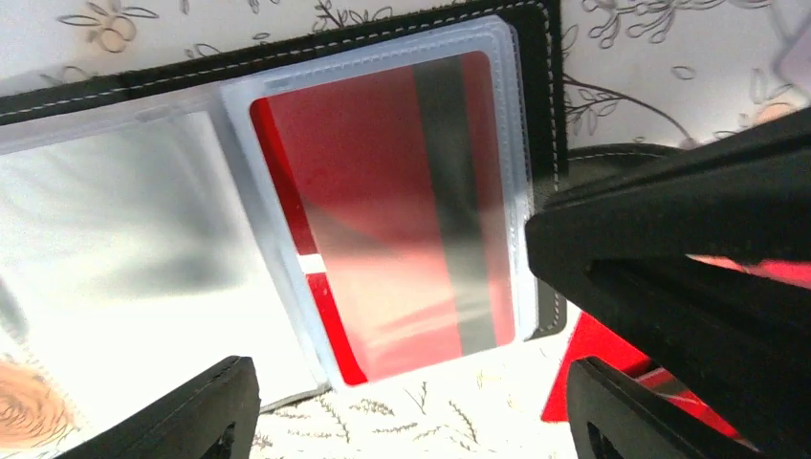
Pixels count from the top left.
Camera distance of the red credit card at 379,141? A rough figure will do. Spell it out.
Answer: ninety-six millimetres
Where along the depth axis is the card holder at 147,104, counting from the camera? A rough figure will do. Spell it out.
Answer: ninety-two millimetres
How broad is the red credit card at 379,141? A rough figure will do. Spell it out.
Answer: fifty-four millimetres
